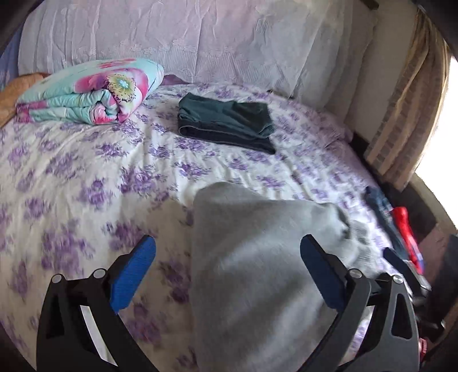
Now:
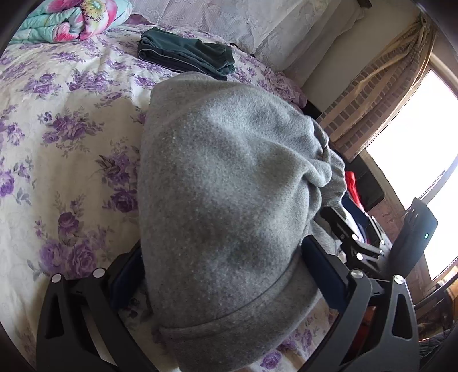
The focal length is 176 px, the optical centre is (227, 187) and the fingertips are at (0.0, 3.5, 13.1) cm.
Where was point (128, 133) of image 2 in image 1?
[179, 239]
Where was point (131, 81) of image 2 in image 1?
[176, 173]
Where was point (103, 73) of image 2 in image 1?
[148, 168]
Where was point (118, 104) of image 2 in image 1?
[167, 206]
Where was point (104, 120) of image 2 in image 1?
[157, 227]
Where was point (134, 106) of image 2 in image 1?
[182, 206]
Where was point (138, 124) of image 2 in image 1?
[187, 228]
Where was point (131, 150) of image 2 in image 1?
[183, 256]
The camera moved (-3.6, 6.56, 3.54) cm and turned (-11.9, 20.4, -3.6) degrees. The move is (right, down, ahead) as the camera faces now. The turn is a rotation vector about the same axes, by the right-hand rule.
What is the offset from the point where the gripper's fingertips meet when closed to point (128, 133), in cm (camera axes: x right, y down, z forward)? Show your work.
In image 1: (179, 239)
Lens distortion: too large to triangulate
Depth ~ 13.6 cm
Right of the camera ~ -9.0 cm
Down from the camera ~ -4.9 cm
Offset = (right, down, depth) - fingertips = (-9.0, -4.9, 13.6) - (0.0, 3.5, 13.1) = (-9.0, -8.4, 0.5) cm
Between the fingers? no
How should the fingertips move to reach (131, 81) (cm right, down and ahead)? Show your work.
In image 1: (176, 173)
Lens distortion: too large to triangulate
Depth ~ 18.9 cm
Right of the camera ~ -13.6 cm
Down from the camera ~ -15.2 cm
Offset = (right, down, depth) - fingertips = (-13.6, -15.2, 18.9) - (0.0, 3.5, 13.1) = (-13.6, -18.7, 5.8) cm
Between the fingers? no
